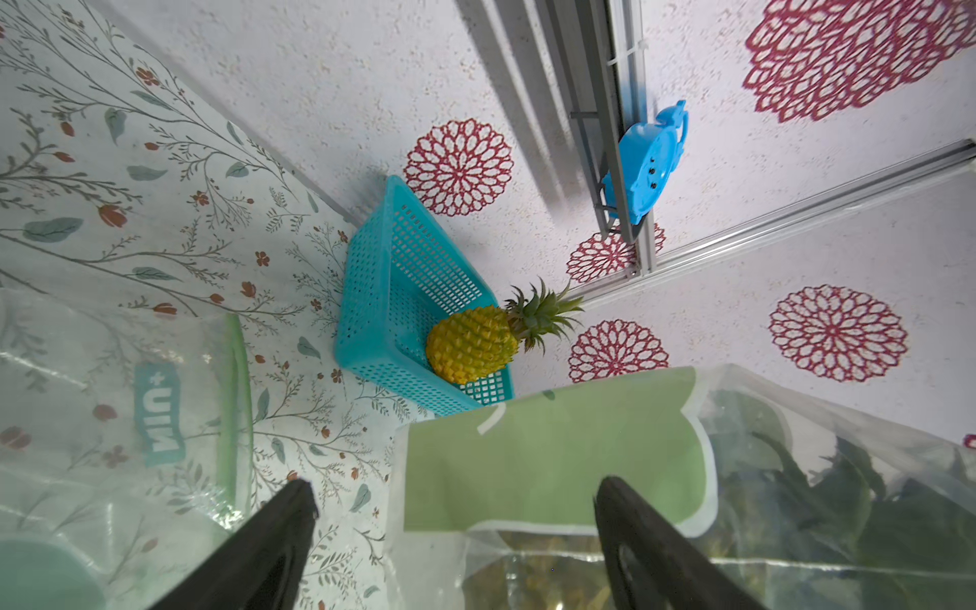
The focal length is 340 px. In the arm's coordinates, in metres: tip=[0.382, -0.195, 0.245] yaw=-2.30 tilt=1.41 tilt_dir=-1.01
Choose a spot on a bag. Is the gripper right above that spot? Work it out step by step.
Bag: at (127, 386)
Where the gripper would land: (80, 574)
Gap right in the image ≈ -0.032 m (as if seen from straight overhead; perspective puts the point's pixel right of the landing spot)
Gap up in the image ≈ 0.092 m
Image right, in the arm's axes = (cos(yaw), sin(yaw)) = (cos(-2.30), sin(-2.30)) = (-0.666, -0.746)
Image up, in the arm's axes = (-sin(yaw), cos(yaw)) = (0.746, -0.666)
Move = gap right × image right + gap up × image up = -0.032 × (-0.666, -0.746) + 0.092 × (0.746, -0.666) = (0.090, -0.037) m
Goal = tip + move = (0.382, -0.195) + (0.090, -0.037) = (0.472, -0.232) m
Length of the move = √(0.090² + (-0.037)²) = 0.097 m
Lined up (within 0.02 m)? 0.097 ≥ 0.02, so no
